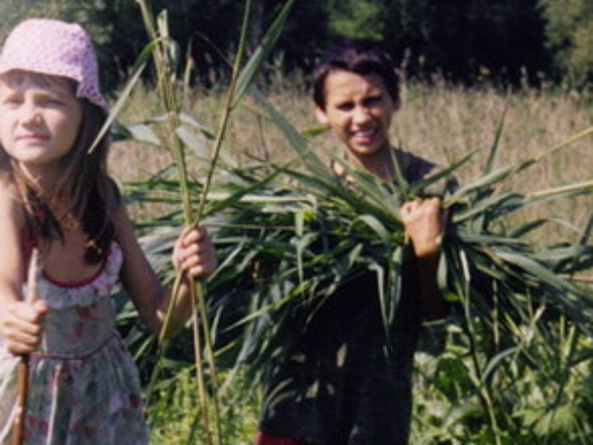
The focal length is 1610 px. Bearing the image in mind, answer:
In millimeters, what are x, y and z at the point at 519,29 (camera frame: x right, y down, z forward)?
(2686, -2332, 20053)

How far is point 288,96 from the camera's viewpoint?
12.8m

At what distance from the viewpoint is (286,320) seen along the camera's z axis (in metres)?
3.44

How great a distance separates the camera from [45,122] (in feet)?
8.85

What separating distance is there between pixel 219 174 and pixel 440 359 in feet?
5.17

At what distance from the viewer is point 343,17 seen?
1882cm

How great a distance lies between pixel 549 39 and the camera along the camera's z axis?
19448 millimetres

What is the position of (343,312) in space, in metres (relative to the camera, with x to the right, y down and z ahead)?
(0.10, 0.19, 3.45)

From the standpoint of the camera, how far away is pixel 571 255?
11.3ft

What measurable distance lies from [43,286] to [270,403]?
855 mm

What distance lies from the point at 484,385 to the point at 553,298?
0.79ft

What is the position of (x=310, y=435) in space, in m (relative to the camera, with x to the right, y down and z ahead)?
(0.03, 0.44, 3.35)

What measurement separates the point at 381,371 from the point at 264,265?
13.9 inches

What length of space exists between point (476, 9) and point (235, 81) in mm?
17257

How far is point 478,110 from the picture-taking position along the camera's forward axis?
12187 millimetres

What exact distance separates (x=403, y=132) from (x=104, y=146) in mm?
8383

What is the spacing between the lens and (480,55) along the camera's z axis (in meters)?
19.8

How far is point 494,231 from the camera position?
3586 mm
